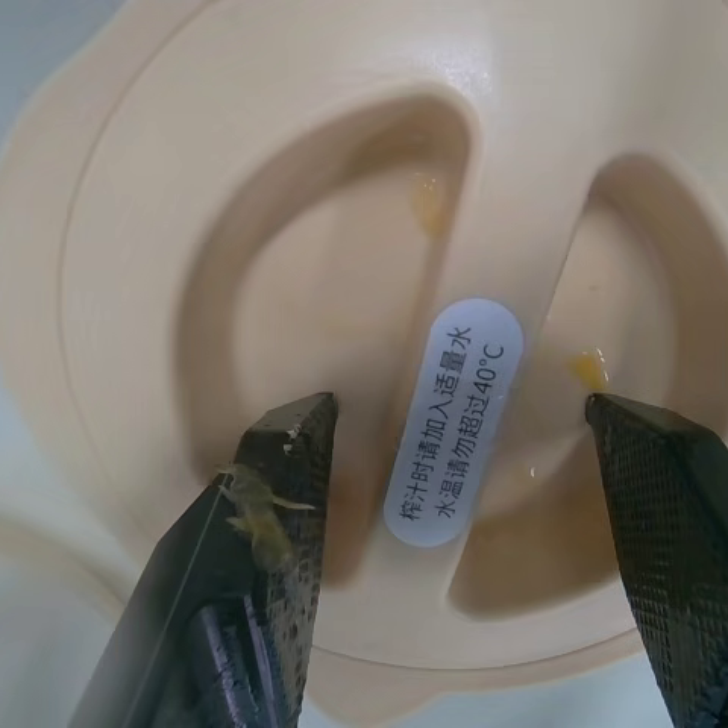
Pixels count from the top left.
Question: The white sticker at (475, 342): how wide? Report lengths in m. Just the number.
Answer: 0.013

